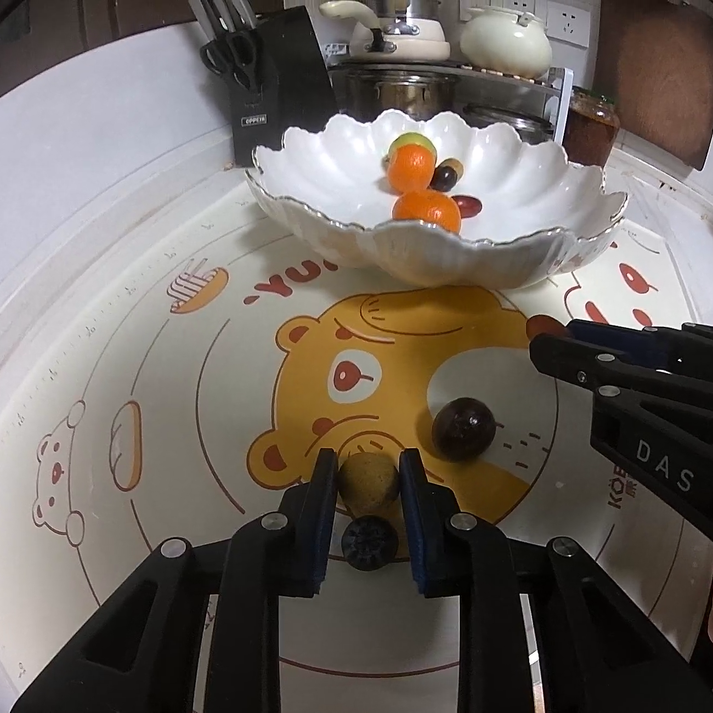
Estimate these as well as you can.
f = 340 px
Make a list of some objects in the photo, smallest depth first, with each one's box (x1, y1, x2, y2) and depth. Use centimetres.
1. blueberry: [341, 516, 399, 571]; 11.0 cm
2. blueberry: [432, 397, 497, 462]; 12.9 cm
3. white scalloped bowl: [247, 110, 627, 289]; 24.7 cm
4. dark purple grape: [429, 164, 459, 193]; 26.4 cm
5. stainless steel pot: [462, 104, 553, 144]; 38.9 cm
6. stainless steel pot: [331, 67, 456, 121]; 41.9 cm

